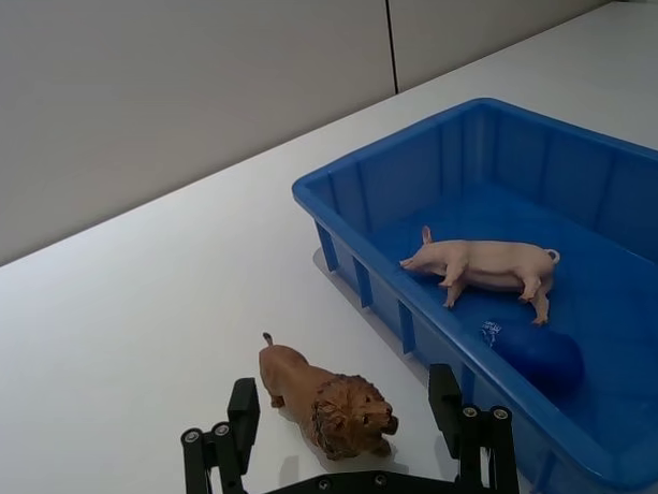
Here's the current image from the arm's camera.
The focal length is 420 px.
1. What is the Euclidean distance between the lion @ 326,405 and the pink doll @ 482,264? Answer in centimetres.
Looks like 13.9 cm.
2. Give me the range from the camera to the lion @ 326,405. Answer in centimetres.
16.5 cm, roughly.
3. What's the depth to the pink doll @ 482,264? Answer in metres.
That's 0.254 m.
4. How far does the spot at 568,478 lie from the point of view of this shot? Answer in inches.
6.2 in from the camera.
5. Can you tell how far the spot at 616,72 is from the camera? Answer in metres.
0.476 m from the camera.
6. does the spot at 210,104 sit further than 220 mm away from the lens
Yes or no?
yes
